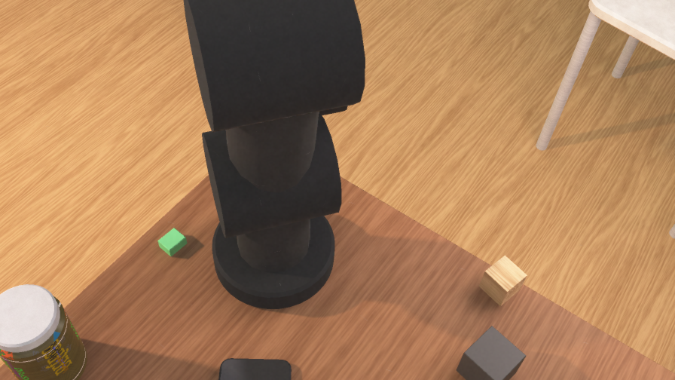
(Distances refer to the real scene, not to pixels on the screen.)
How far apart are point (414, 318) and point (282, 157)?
293mm

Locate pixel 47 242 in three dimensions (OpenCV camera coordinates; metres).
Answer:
(-0.648, 0.117, 1.603)

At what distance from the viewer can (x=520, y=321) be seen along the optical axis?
825mm

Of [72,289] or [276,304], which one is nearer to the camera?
[276,304]

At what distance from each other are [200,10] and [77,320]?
442 millimetres

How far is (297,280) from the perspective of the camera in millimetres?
804

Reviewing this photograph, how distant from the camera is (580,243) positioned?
166.8 centimetres

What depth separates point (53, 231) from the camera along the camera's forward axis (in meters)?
1.621

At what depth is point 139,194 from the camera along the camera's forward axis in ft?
5.557

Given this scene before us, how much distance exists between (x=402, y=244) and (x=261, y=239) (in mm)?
204

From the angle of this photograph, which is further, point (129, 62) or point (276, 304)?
point (129, 62)

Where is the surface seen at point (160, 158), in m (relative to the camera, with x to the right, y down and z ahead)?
(-0.434, -0.077, 1.763)

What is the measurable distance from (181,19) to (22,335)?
5.119ft

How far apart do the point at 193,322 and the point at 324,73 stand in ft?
1.285

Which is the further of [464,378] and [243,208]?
[464,378]

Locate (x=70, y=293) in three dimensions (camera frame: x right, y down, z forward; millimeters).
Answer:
(-570, 221, 1529)

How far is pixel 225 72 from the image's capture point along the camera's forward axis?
1.668 feet

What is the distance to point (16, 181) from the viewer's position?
1701mm

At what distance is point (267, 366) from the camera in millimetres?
769

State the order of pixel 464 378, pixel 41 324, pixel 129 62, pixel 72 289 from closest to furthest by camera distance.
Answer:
pixel 41 324
pixel 464 378
pixel 72 289
pixel 129 62

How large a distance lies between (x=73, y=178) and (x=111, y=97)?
0.273 metres

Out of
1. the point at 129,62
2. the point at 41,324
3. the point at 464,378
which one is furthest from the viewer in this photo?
the point at 129,62

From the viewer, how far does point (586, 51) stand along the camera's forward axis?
5.161ft
